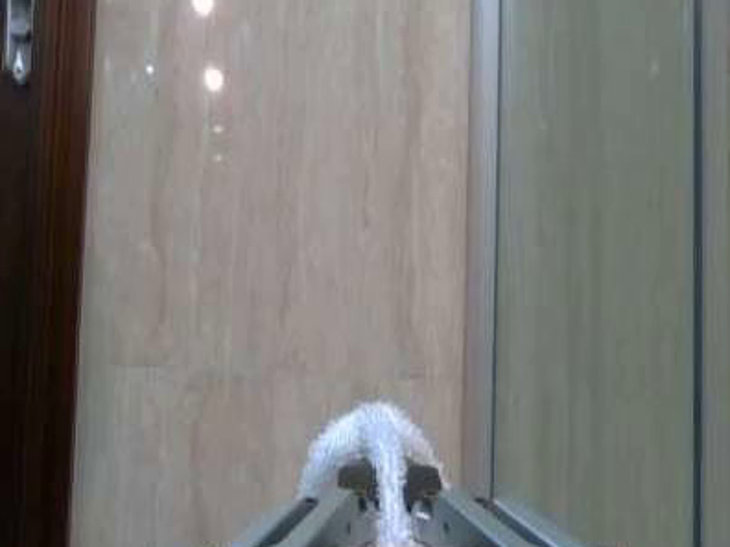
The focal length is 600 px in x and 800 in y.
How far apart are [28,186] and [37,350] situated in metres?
0.210

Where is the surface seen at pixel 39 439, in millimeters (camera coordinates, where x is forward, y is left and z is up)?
(700, 386, -148)

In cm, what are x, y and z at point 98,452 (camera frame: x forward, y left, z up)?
(72.9, 32.8, -16.5)

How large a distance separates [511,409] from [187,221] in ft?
1.534

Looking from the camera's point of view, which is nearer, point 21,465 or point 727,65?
point 727,65

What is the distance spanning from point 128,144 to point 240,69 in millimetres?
163

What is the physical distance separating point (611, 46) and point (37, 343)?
696mm

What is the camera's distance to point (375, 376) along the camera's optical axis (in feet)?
2.653

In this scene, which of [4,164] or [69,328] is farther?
[4,164]

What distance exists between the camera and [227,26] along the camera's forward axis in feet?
2.622

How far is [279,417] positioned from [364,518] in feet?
2.024

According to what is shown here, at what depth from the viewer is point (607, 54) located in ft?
2.103

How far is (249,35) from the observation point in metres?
0.805

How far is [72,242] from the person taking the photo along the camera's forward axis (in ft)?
2.360

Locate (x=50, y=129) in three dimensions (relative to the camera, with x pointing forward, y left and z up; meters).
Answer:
(0.727, 0.384, 0.132)

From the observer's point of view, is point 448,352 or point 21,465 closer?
point 21,465

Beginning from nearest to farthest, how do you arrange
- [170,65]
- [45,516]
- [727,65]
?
[727,65]
[45,516]
[170,65]

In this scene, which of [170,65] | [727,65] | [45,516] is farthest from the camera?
[170,65]

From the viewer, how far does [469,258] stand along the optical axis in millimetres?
830

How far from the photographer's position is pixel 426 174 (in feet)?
2.778

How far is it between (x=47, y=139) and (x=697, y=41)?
70.1 centimetres

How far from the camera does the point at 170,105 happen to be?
30.56 inches

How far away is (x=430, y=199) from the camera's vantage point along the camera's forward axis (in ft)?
2.772
